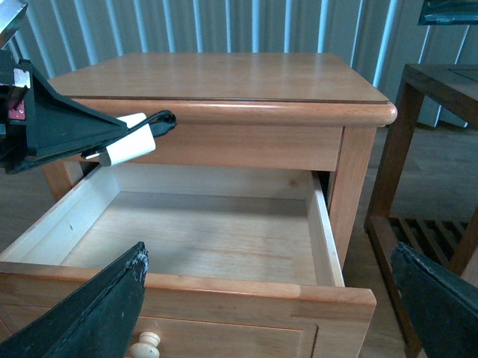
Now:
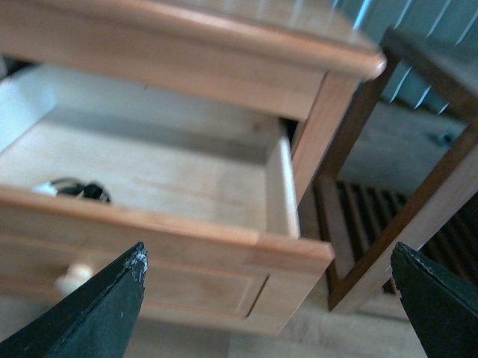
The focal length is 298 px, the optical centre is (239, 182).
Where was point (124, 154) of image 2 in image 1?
[178, 226]
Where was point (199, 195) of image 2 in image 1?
[248, 254]
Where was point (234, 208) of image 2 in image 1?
[282, 263]
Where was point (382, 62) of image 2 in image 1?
[393, 109]
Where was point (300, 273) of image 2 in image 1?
[348, 321]
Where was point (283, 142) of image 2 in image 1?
[318, 194]
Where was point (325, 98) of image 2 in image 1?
[348, 148]
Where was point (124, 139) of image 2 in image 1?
[176, 212]
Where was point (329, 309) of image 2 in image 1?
out of view
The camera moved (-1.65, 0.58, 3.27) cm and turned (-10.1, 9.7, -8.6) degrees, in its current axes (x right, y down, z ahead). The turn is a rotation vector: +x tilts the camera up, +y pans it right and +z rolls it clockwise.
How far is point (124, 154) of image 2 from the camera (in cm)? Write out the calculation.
Same point in image 1: (178, 226)
Lens distortion: small
With the camera's turn undone = (178, 226) rotated by (10.1, -9.7, 8.6) degrees = (122, 160)
Parallax in y = 160 - 154 = 6 px, too small to triangulate
Estimated depth ≈ 40.3 cm
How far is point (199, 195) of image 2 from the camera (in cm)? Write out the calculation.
Same point in image 1: (248, 254)
Lens distortion: small
With the camera's turn undone = (248, 254) rotated by (10.1, -9.7, 8.6) degrees = (191, 197)
Parallax in x = 191 - 199 = -8 px, too small to triangulate
Estimated depth ≈ 37.7 cm
